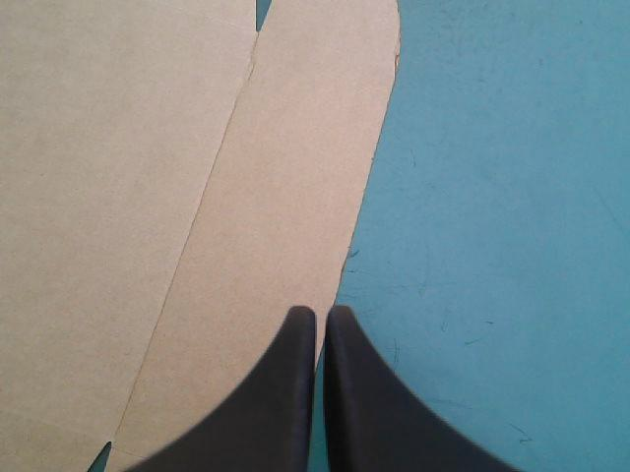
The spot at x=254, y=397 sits 3.1 in from the camera.
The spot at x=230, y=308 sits 11.4 in from the camera.
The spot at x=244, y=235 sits 11.8 in from the camera.
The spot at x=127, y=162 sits 12.3 in from the camera.
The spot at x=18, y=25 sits 13.3 in from the camera.
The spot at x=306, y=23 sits 13.4 in from the camera.
